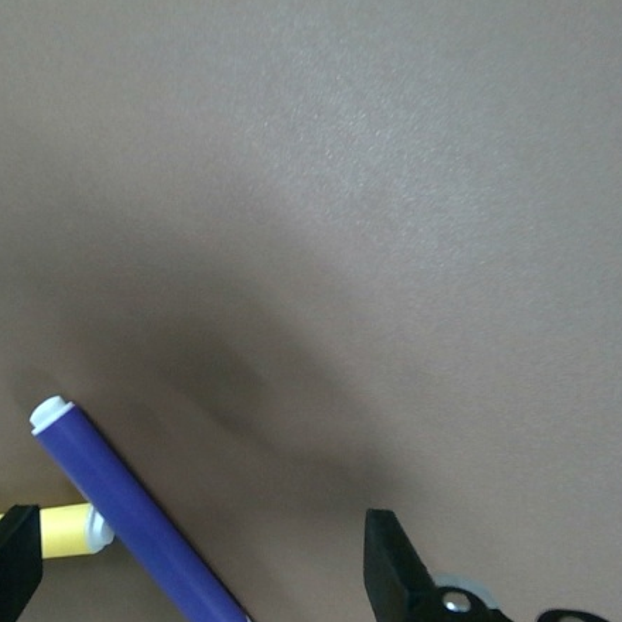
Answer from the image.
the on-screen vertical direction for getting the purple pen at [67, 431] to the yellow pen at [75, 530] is down
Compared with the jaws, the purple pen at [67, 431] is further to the left in the image.
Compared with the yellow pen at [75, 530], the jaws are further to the right in the image.
